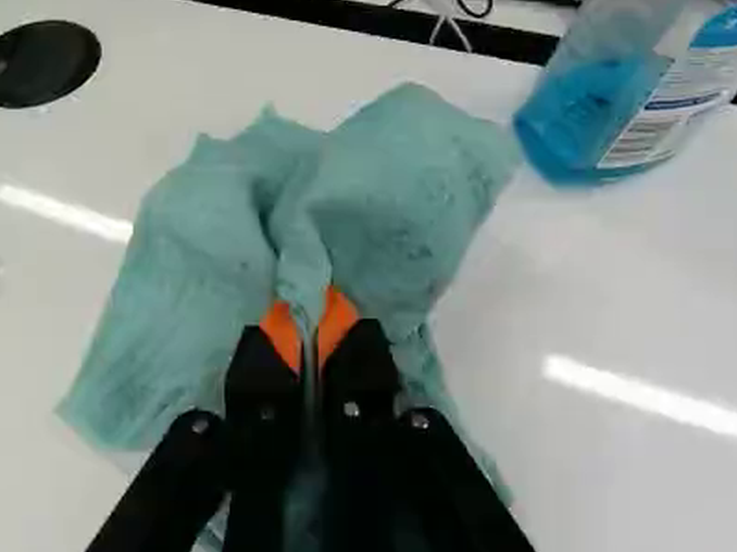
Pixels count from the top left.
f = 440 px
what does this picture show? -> a black and orange gripper holding a greenish cloth on a glossy white surface, with a bottle of blue liquid nearby.
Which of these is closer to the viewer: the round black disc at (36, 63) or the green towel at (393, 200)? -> the green towel
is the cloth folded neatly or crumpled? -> it's crumpled, with the middle bunched up where it's being pinched.
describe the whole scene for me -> a black gripper with orange tips is pinching a teal-green cloth on a shiny white surface. a clear bottle with blue liquid and a label is at the top right, and a round black object sits at the top left. there's a dark strip and some thin cables along the top edge.
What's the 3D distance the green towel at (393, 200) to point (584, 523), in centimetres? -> about 14.6 cm
